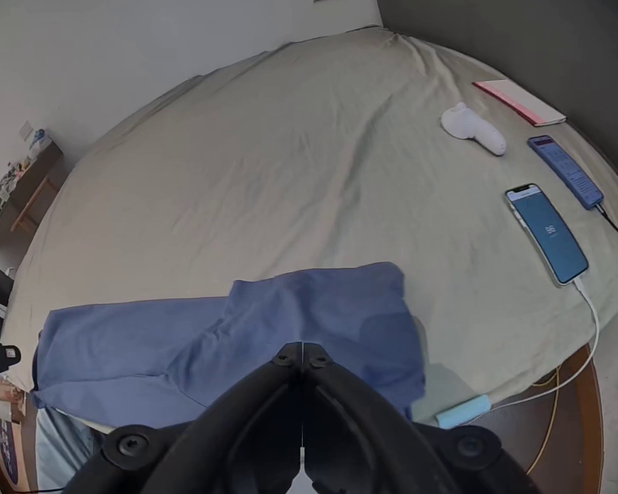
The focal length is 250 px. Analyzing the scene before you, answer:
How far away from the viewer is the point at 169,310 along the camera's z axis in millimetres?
289

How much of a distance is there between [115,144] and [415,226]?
4.196 feet

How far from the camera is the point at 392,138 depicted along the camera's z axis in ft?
1.218

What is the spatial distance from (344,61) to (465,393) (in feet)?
2.862

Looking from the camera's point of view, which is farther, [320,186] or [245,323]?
[320,186]

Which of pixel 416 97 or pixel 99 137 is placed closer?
pixel 416 97

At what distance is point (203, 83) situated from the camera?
0.925 metres

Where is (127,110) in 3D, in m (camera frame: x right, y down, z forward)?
(-1.124, -0.844, 1.083)

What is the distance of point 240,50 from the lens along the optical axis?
3.293ft

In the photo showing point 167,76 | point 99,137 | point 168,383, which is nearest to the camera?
point 168,383

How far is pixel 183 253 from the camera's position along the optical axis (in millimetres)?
340

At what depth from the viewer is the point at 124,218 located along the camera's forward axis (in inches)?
17.77

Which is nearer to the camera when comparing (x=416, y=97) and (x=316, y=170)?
(x=316, y=170)

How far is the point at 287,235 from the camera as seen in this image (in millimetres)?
310

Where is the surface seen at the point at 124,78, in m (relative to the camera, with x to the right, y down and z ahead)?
(-1.057, -0.972, 0.916)

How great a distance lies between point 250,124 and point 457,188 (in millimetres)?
453

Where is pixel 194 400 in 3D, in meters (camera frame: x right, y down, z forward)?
(-0.121, 0.166, 0.212)

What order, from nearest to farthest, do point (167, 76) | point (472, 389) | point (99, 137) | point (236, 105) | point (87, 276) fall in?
point (472, 389) → point (87, 276) → point (236, 105) → point (167, 76) → point (99, 137)

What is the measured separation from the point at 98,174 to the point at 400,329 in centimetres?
110.8

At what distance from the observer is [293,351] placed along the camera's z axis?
0.098 meters

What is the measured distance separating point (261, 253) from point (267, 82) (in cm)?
65.8

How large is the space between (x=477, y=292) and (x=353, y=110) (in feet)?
1.328

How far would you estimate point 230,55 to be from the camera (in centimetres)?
101.4
